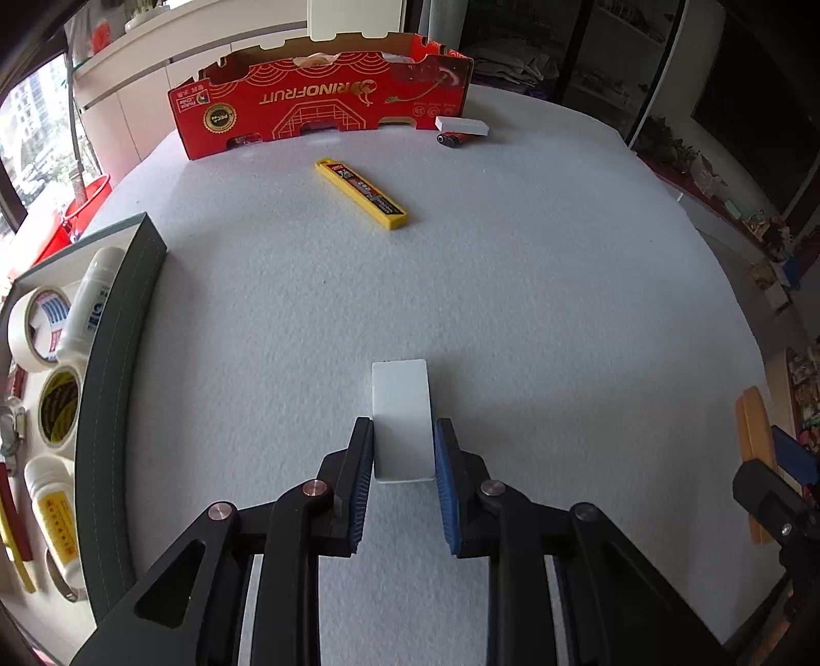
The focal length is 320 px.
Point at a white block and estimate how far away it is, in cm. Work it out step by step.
Pixel: (403, 421)
Edges: (398, 360), (405, 481)
Apparent span = √((405 - 398)² + (481 - 360)²) = 121 px
Real span ≈ 4.9 cm
Distance = focal length × real span / apparent span = 320 × 4.9 / 121 = 13.0 cm
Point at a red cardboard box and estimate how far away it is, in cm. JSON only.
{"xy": [257, 98], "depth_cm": 19.5}
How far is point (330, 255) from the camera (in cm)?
17.2
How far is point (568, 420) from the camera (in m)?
0.137
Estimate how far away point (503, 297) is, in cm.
16.8
